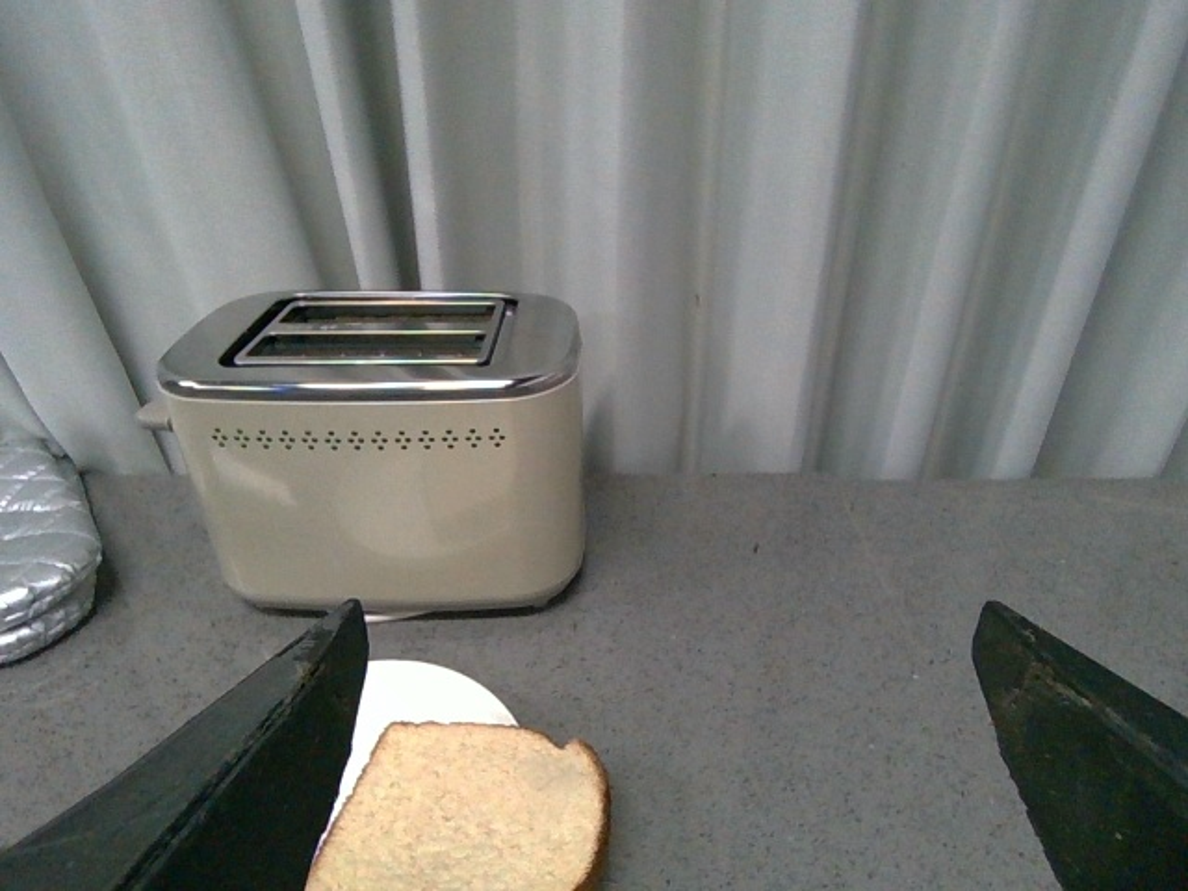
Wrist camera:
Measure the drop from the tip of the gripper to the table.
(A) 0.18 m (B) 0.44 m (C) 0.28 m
C
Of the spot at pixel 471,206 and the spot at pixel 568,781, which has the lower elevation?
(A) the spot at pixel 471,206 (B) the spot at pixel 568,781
B
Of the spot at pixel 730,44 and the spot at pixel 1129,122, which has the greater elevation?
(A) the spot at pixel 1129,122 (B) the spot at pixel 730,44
B
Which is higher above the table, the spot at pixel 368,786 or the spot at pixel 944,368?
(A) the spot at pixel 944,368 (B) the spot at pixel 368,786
A
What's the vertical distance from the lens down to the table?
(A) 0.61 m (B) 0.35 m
B
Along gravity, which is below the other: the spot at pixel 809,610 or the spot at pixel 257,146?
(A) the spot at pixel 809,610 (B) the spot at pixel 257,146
A
